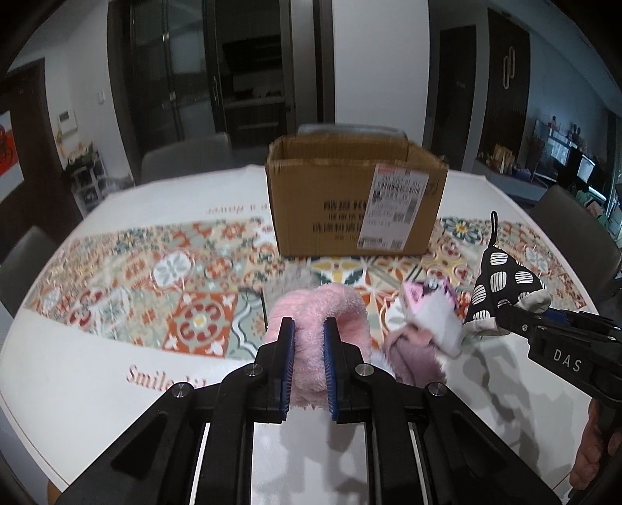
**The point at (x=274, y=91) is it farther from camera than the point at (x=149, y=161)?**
Yep

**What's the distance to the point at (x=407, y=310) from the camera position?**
268 millimetres

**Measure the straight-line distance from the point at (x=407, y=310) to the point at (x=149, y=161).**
891 millimetres

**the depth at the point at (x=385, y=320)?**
275 millimetres

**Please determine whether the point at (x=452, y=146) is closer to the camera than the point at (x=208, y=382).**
Nope

